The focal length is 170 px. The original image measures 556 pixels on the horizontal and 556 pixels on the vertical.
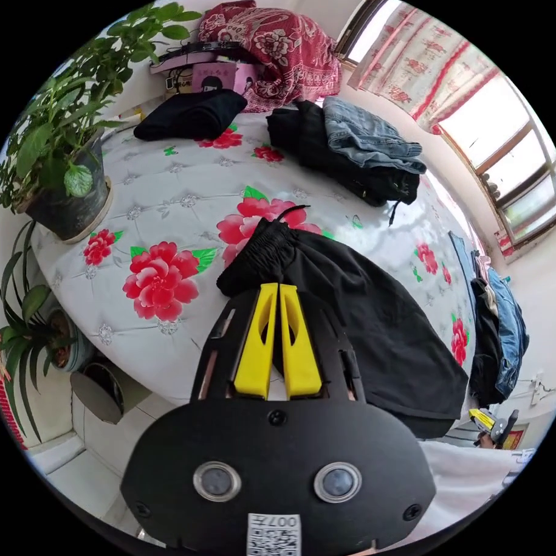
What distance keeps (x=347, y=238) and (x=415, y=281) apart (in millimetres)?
268

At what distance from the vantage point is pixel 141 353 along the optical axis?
195mm

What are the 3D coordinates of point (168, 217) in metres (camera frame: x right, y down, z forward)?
(-0.212, -0.117, 0.280)

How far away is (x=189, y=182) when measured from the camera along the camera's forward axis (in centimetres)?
31.6

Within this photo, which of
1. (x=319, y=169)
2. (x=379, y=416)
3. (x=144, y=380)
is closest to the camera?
(x=379, y=416)

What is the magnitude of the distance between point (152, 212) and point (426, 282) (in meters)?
0.76

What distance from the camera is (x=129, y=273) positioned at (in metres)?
0.23

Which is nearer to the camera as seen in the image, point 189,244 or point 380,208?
point 189,244

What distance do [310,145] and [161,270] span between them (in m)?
0.42

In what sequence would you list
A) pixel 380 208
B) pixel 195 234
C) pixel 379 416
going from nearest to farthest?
pixel 379 416 → pixel 195 234 → pixel 380 208

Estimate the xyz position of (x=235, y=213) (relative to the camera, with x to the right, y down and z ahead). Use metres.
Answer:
(-0.083, -0.126, 0.316)

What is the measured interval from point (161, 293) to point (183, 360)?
0.11 m

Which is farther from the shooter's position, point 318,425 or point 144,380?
point 144,380

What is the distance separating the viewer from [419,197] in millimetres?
650

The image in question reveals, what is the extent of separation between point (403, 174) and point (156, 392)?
763 mm

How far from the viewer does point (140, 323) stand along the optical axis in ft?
0.68

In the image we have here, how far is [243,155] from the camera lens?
381 mm

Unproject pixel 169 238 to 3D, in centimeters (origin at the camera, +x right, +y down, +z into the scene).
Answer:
(-19.5, -7.3, 27.0)

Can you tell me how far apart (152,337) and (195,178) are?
333 mm

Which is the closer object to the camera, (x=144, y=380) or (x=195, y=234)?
(x=144, y=380)

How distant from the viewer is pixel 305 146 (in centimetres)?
34.1

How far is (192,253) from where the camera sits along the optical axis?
273mm

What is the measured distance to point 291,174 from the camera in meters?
0.40
